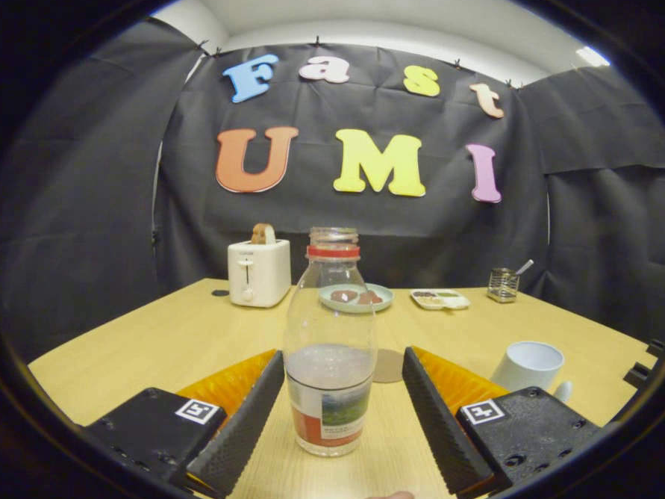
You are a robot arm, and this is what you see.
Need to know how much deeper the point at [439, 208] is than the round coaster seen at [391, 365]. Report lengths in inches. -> 21.3in.
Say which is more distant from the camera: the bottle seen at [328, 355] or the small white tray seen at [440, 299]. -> The small white tray.
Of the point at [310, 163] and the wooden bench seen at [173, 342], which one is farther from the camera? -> The point at [310, 163].
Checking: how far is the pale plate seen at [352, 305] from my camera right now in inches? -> 4.9in.
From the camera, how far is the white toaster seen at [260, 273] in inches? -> 20.8in.
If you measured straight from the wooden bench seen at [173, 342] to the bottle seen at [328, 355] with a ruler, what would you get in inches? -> 13.8in.
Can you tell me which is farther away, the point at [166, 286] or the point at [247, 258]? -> The point at [166, 286].
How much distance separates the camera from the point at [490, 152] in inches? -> 33.1in.
